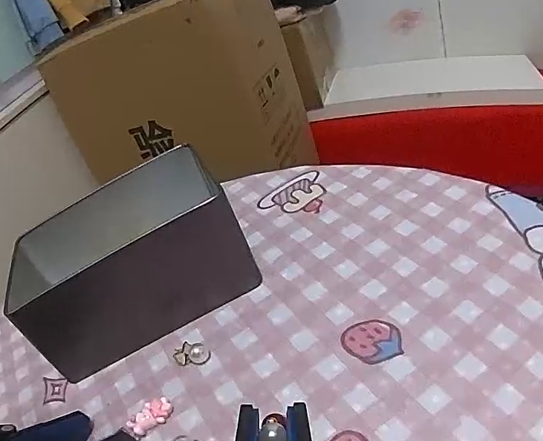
(1) What's the camera depth reading for point (x=14, y=420)?
Solution: 251 mm
(2) How far is point (x=174, y=371) to point (x=326, y=194)?
Solution: 169 mm
(3) Check whether point (x=197, y=335) lies at a greater depth than point (x=143, y=122). True or false?
Solution: False
(4) Does point (x=174, y=371) lie beyond 100 mm of the camera? True or false?
Solution: True
